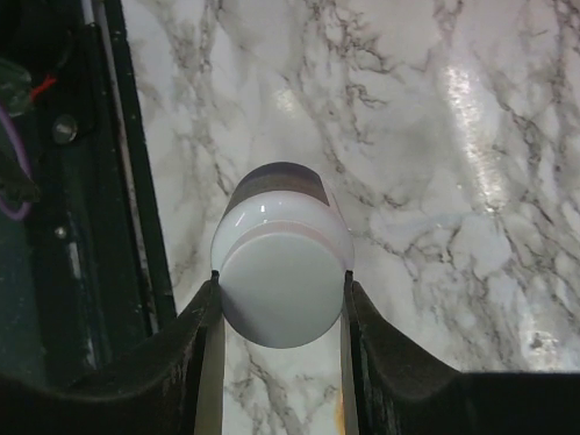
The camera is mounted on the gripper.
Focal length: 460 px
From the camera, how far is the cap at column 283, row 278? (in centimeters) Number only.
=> 13.4
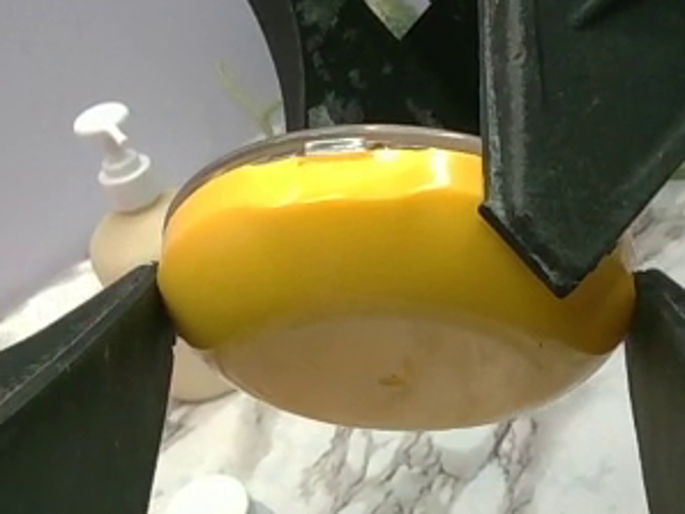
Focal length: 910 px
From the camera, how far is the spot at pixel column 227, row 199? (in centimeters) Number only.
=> 12.2
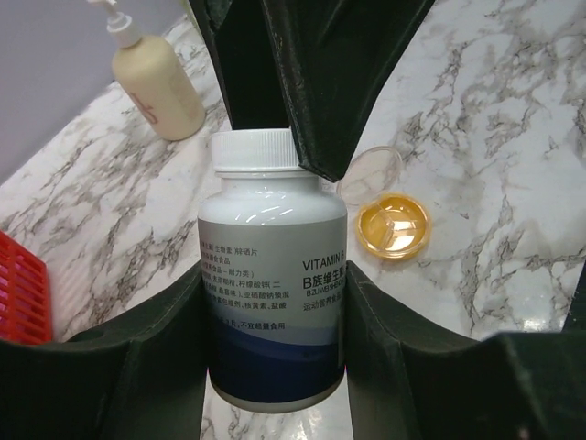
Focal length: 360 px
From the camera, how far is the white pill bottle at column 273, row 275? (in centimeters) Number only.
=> 10.1
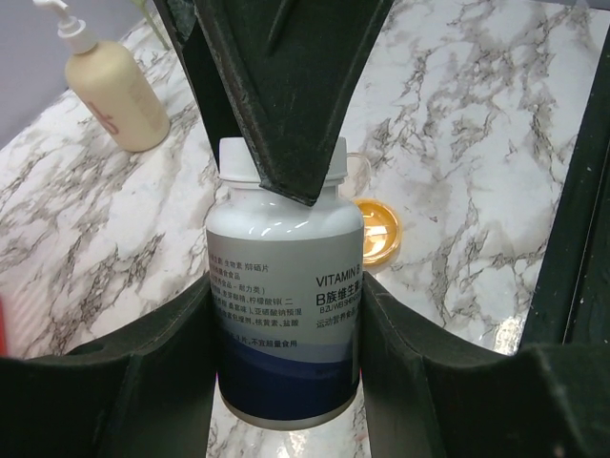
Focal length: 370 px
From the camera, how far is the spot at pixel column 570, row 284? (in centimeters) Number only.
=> 34.7
